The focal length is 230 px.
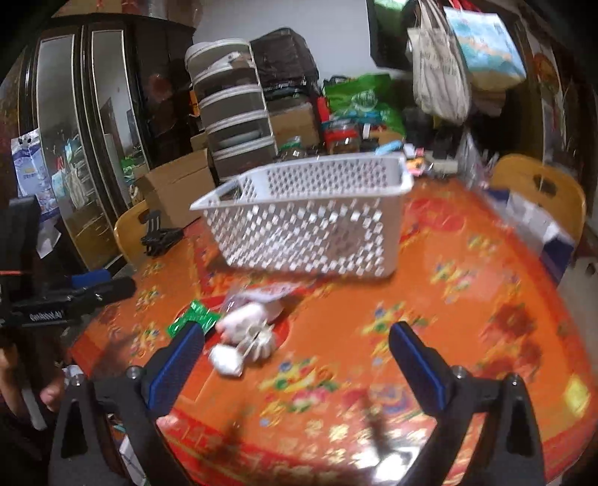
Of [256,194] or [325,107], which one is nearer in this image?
[256,194]

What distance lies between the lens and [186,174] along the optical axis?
0.61 metres

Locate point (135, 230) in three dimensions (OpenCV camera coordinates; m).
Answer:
(-0.570, -0.093, 0.671)

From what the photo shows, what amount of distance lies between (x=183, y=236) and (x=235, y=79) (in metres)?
0.57

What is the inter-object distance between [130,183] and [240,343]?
82.24 inches

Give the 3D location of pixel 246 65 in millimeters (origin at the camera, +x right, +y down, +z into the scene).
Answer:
(-168, -646, 564)

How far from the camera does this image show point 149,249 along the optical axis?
0.53m

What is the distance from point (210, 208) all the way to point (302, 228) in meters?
0.13

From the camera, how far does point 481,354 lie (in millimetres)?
157

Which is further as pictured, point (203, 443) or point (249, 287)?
point (249, 287)

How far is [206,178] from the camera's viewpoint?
67.4 centimetres

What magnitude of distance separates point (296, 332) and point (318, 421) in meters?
0.11

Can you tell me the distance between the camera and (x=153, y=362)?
2.80 inches

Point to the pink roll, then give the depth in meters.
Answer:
[243,318], 0.231 meters

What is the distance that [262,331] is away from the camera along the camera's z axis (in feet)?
0.70

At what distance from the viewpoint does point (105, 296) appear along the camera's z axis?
13.3 cm

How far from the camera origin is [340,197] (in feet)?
0.73
